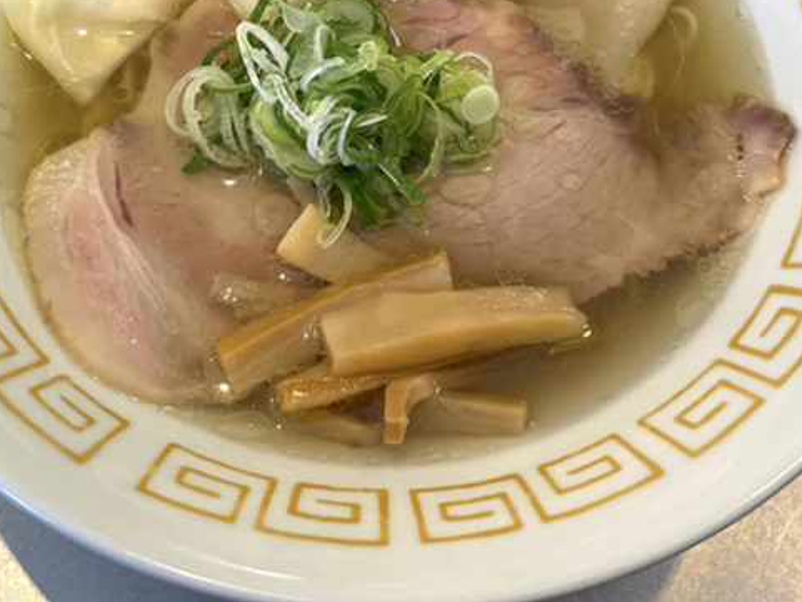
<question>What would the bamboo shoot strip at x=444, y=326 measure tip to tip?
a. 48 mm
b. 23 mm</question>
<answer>a.</answer>
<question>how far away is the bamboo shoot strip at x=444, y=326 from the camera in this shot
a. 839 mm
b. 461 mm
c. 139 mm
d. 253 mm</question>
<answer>d.</answer>
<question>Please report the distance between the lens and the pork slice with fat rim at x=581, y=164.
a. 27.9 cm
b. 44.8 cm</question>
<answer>a.</answer>
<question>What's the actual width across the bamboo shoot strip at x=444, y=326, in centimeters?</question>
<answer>1.2 cm.</answer>
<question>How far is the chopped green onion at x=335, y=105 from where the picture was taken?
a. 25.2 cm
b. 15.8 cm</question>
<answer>a.</answer>
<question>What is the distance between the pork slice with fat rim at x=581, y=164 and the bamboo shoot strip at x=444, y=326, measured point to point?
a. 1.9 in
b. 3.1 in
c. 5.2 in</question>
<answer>a.</answer>
